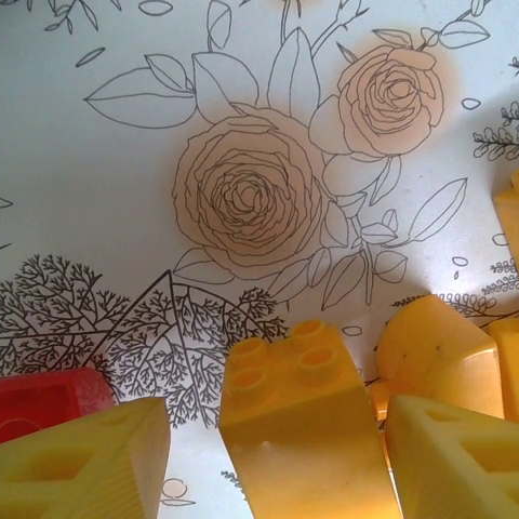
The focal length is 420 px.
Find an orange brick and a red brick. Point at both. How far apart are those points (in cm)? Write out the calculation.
Orange brick: pixel (296, 400), depth ≈ 8.6 cm
Red brick: pixel (15, 402), depth ≈ 9.2 cm
Offset in the image plane ≈ 6.1 cm
Depth offset = 9.2 - 8.6 = 0.6 cm
Distance = √(offset in the image plane² + depth offset²) = √(6.1² + 0.6²) = 6.1 cm
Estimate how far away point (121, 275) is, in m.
0.110
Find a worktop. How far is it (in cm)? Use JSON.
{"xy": [84, 162], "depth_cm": 10.3}
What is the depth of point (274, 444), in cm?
8.7
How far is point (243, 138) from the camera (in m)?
0.103
